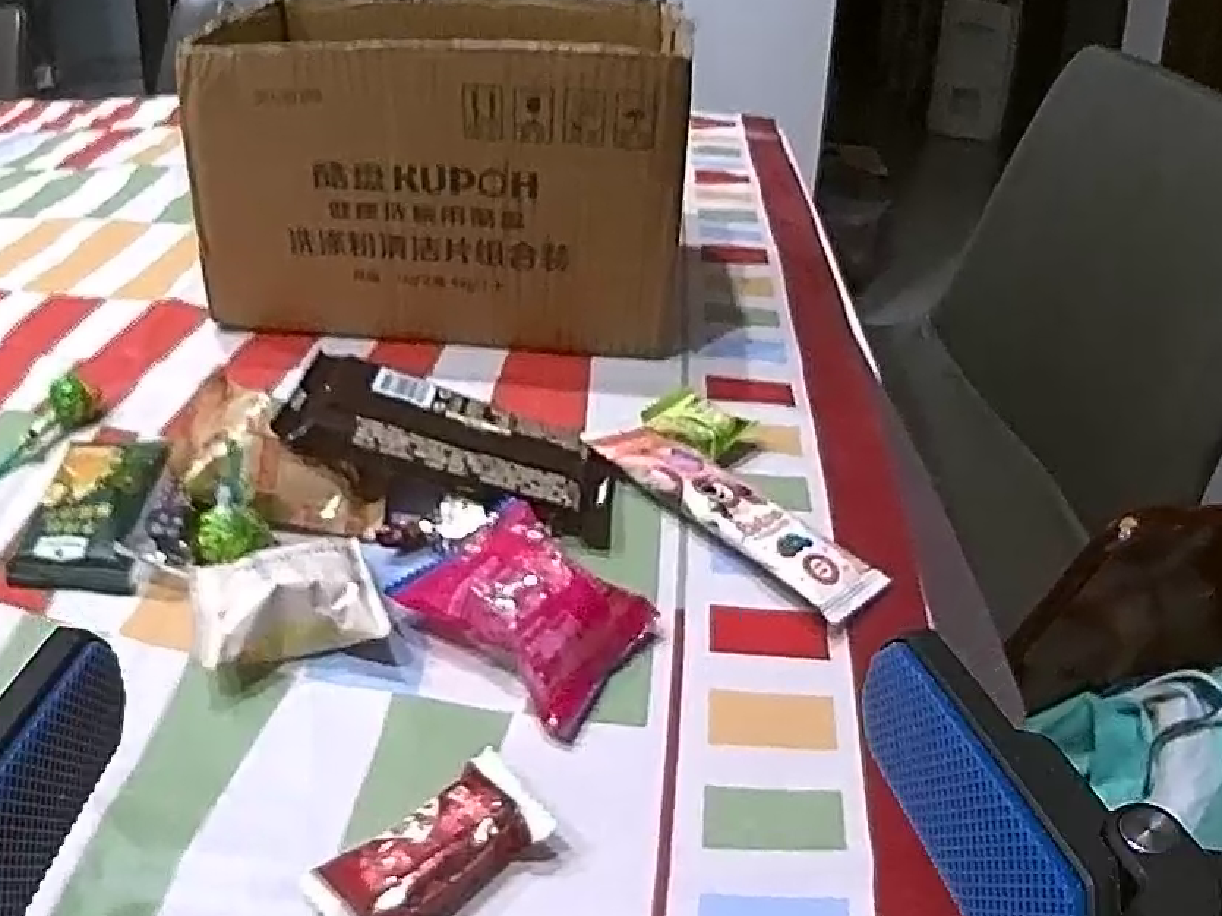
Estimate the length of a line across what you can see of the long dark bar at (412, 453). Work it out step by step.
Physical span ≈ 13.1 cm
Opposite edges: (276, 405), (612, 525)
Span in the image = √((612 − 276)² + (525 − 405)²) = 357 px
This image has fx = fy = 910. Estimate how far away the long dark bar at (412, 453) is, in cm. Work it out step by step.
Distance from the camera = focal length × physical span ÷ span in the image = 910 × 13.1 ÷ 357 = 33.4 cm
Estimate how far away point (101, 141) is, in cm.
76.5
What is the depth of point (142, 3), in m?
1.719
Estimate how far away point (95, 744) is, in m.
0.096
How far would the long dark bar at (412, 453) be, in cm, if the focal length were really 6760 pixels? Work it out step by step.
Distance from the camera = focal length × physical span ÷ span in the image = 6760 × 13.1 ÷ 357 = 248.1 cm
